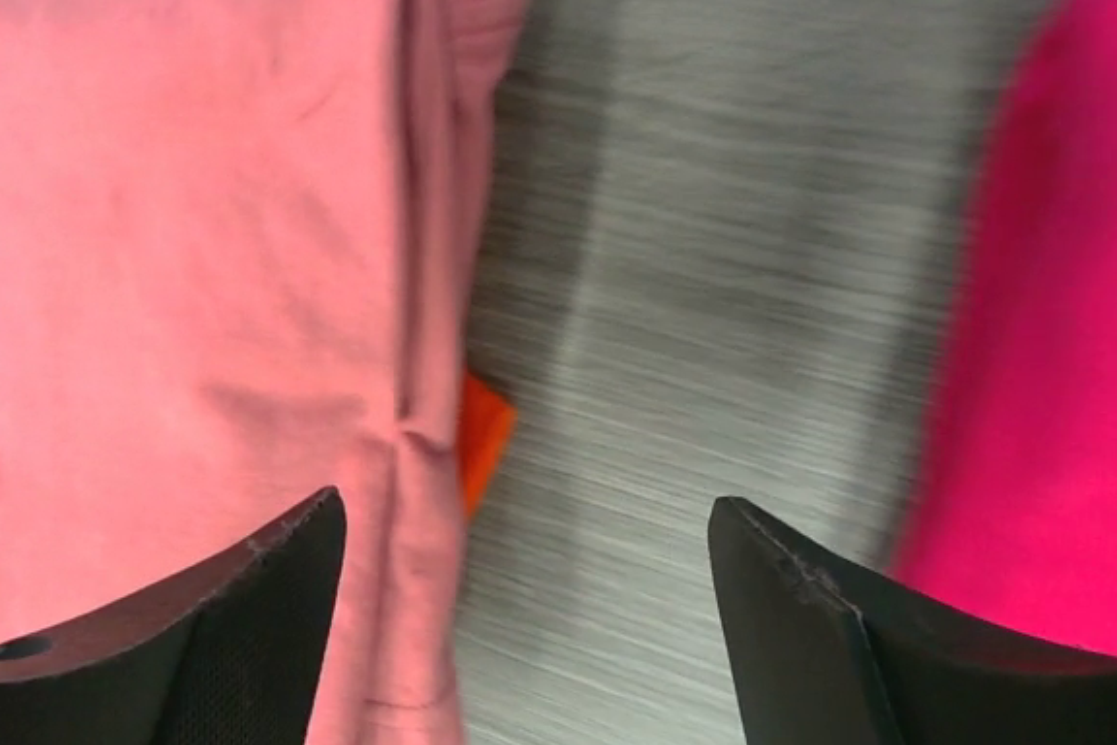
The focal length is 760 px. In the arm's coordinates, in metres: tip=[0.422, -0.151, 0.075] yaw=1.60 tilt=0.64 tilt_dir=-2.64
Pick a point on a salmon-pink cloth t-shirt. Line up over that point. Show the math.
Salmon-pink cloth t-shirt: pixel (210, 154)
Where the gripper would land: (603, 421)
Gap right in the image ≈ -0.066 m
Gap up in the image ≈ 0.066 m
Image right, in the arm's axes = (cos(yaw), sin(yaw)) = (cos(1.60), sin(1.60)) = (-0.029, 1.000)
Image up, in the arm's axes = (-sin(yaw), cos(yaw)) = (-1.000, -0.029)
Move = gap right · image right + gap up · image up = -0.066 · (-0.029, 1.000) + 0.066 · (-1.000, -0.029) = (-0.064, -0.068) m
New position = tip + move = (0.422, -0.151) + (-0.064, -0.068) = (0.358, -0.219) m
Distance to move = √((-0.064)² + (-0.068)²) = 0.093 m
Lined up already (within 0.02 m)? 0.093 ≥ 0.02, so no
